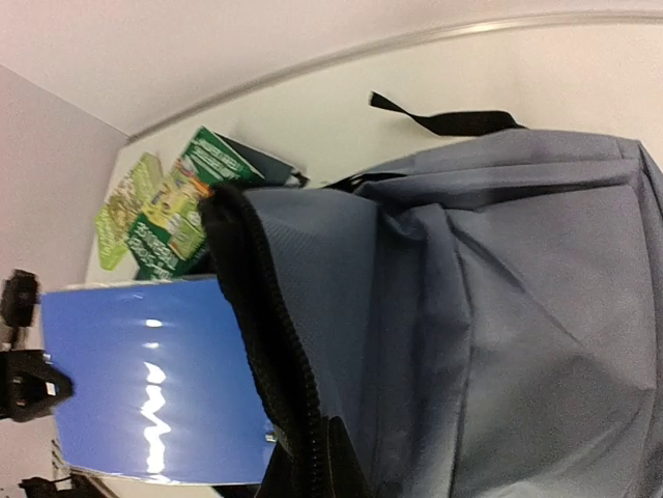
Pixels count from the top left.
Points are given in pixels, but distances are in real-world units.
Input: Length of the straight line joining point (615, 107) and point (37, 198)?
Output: I get 95.4 centimeters.
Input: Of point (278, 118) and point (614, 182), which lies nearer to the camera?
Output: Should be point (614, 182).
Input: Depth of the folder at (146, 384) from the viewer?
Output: 23.7 centimeters or so.
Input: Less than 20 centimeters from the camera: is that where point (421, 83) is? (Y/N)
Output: N
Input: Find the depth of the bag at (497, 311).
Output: That's 25.9 centimeters.
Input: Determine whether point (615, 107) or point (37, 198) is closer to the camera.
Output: Point (615, 107) is closer to the camera.
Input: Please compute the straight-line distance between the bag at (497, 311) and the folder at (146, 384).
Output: My estimate is 28.0 centimeters.
